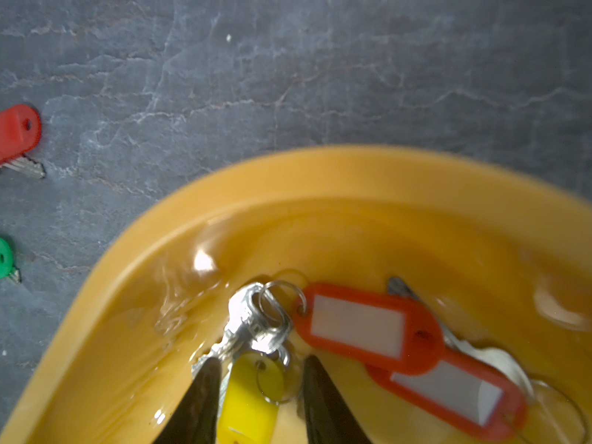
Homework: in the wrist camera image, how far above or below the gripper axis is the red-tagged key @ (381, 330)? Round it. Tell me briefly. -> 2cm up.
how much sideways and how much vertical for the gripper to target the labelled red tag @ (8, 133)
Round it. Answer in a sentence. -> Go 13cm left and 7cm up.
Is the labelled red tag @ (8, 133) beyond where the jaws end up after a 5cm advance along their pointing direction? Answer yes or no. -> yes
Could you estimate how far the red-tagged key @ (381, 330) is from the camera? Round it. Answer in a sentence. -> I'd estimate 8cm.
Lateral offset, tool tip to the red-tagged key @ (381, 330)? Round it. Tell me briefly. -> Best guess: 4cm right.
